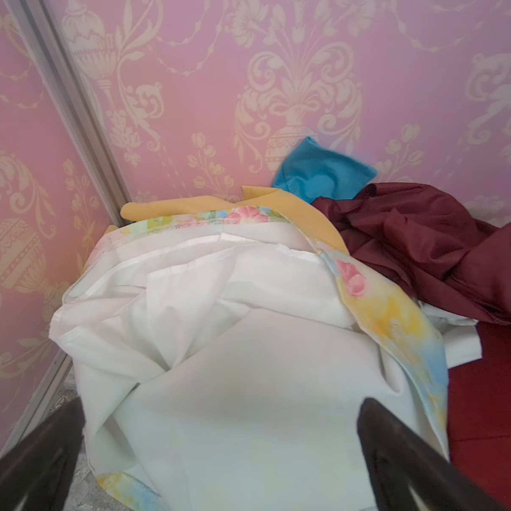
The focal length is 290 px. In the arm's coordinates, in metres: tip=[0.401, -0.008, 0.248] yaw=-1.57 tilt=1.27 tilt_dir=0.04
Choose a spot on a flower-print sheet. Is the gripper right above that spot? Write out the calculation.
Flower-print sheet: pixel (386, 310)
Going straight down, the gripper lands at: (245, 501)
Error right in the image ≈ 0.128 m
Error up in the image ≈ 0.106 m
Image right, in the arm's axes = (cos(yaw), sin(yaw)) = (cos(-1.57), sin(-1.57)) = (0.001, -1.000)
Image up, in the arm's axes = (-sin(yaw), cos(yaw)) = (1.000, 0.001)
Move = error right × image right + error up × image up = 0.128 × (0.001, -1.000) + 0.106 × (1.000, 0.001) = (0.106, -0.128) m
New position = tip + move = (0.401, -0.008) + (0.106, -0.128) = (0.507, -0.136) m
Distance to move = √(0.106² + (-0.128)²) = 0.166 m
Lined up (within 0.02 m)? 0.166 ≥ 0.02, so no
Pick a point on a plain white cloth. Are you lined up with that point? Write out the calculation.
Plain white cloth: pixel (190, 283)
Going straight down, the gripper lands at: (245, 501)
Error right in the image ≈ -0.032 m
Error up in the image ≈ 0.122 m
Image right, in the arm's axes = (cos(yaw), sin(yaw)) = (cos(-1.57), sin(-1.57)) = (0.001, -1.000)
Image up, in the arm's axes = (-sin(yaw), cos(yaw)) = (1.000, 0.001)
Move = error right × image right + error up × image up = -0.032 × (0.001, -1.000) + 0.122 × (1.000, 0.001) = (0.122, 0.032) m
New position = tip + move = (0.401, -0.008) + (0.122, 0.032) = (0.523, 0.024) m
Distance to move = √(0.122² + 0.032²) = 0.126 m
Lined up (within 0.02 m)? 0.126 ≥ 0.02, so no
